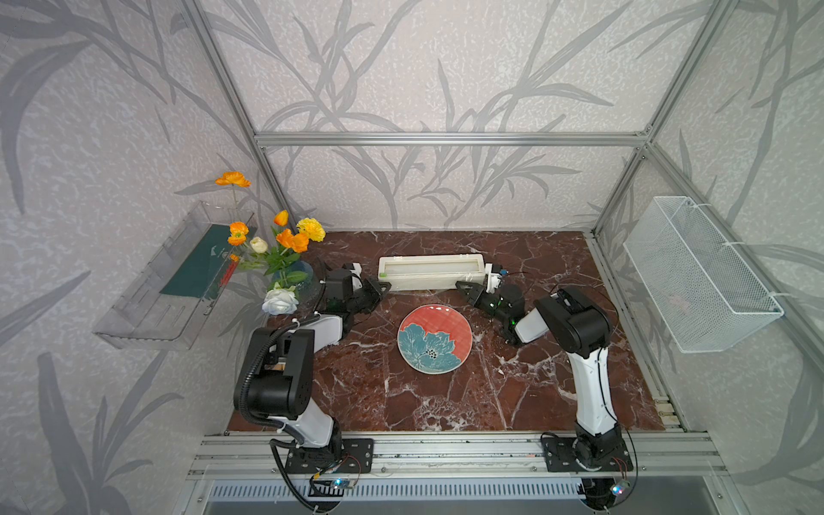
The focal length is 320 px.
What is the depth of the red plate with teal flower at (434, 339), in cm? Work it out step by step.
Real size ≈ 21.7 cm
Opposite edges: (402, 356), (467, 322)
Apparent size = √((467 − 402)² + (356 − 322)²) = 73 px
Distance = focal length × real size ÷ apparent size = 320 × 21.7 ÷ 73 = 95.1 cm
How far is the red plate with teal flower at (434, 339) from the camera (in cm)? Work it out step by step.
Real size ≈ 20.8 cm
Opposite edges: (418, 308), (450, 370)
Apparent size = √((450 − 418)² + (370 − 308)²) = 70 px
Distance = focal length × real size ÷ apparent size = 320 × 20.8 ÷ 70 = 95.1 cm
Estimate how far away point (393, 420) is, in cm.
80.5
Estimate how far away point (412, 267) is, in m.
1.03
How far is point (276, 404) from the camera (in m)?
0.46
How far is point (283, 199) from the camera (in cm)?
111.9
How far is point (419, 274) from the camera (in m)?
1.01
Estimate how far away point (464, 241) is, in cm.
120.7
